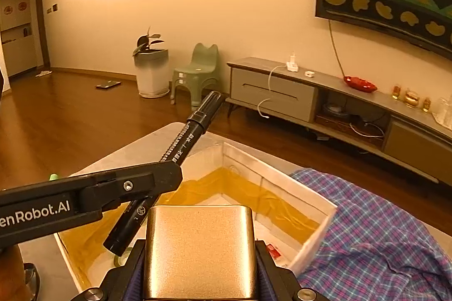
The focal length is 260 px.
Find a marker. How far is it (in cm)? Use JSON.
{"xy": [175, 160], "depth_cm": 16.4}
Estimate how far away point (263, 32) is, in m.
1.641
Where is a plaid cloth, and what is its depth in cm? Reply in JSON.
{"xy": [387, 272], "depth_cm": 32.9}
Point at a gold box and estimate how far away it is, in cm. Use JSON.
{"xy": [200, 260], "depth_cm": 9.6}
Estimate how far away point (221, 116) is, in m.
1.942
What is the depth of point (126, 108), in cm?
216.7
